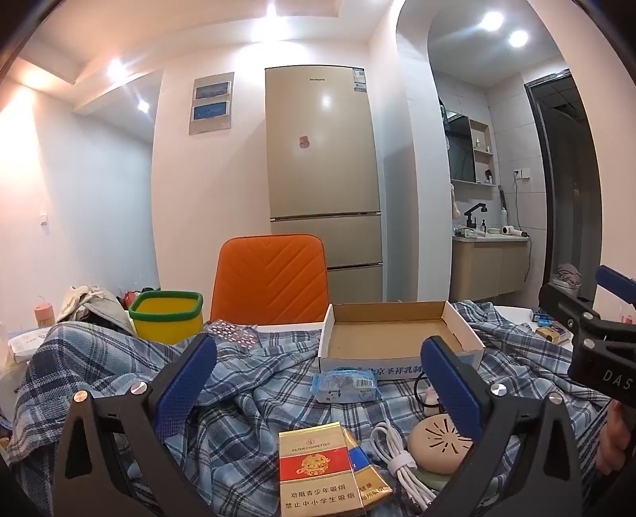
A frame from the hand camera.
Give me the depth of the point at <115, 257>. -> 222.2 centimetres.
Give me the depth of the point at <432, 304>. -> 44.4 centimetres.
Give me the depth of the point at <388, 292>. -> 171.6 centimetres.
Give me the depth of the point at <180, 403>. -> 6.6 centimetres.
Give me the depth of the point at <186, 194>. -> 145.2 centimetres.
